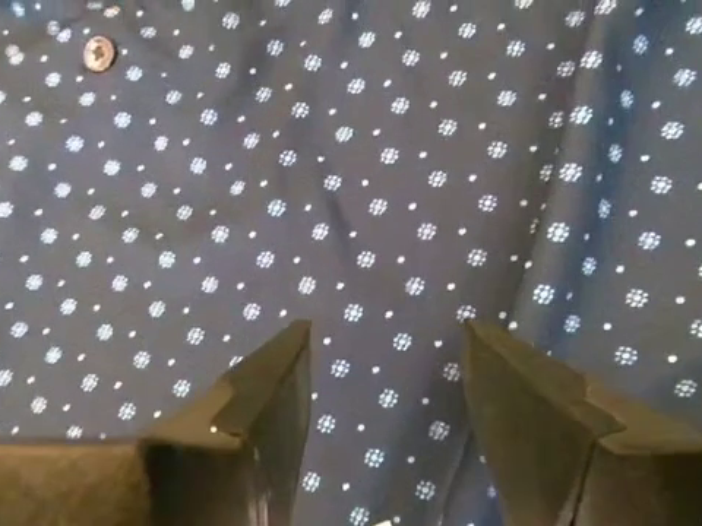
camera-to-surface at column 370, row 94 distance (centimetres) = 15.4
the surface at column 670, row 132 z-depth (centimetres) = 13.5
closer: the surface at column 619, row 119 or the surface at column 73, row 218 = surface at column 619, row 119
the surface at column 493, row 142 depth estimate (centimetres) = 14.4
the surface at column 211, row 228 depth (centimetres) = 15.7
the surface at column 451, row 108 observed depth (centimetres) = 14.8
the surface at column 493, row 142 to the surface at column 211, row 228 dist (centimetres) = 9.4
the surface at column 670, row 132 to the surface at column 451, row 108 dist (centimetres) = 6.2
